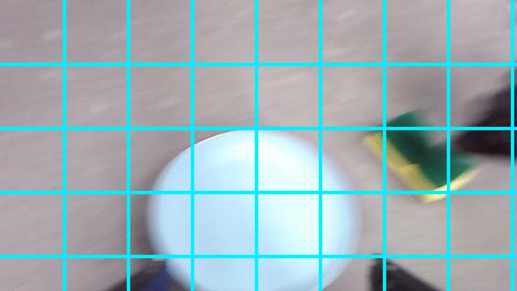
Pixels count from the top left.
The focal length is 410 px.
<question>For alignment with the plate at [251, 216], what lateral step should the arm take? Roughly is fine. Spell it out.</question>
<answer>two centimetres to the left</answer>
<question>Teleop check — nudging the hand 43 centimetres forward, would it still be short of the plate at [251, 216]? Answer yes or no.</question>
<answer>no</answer>
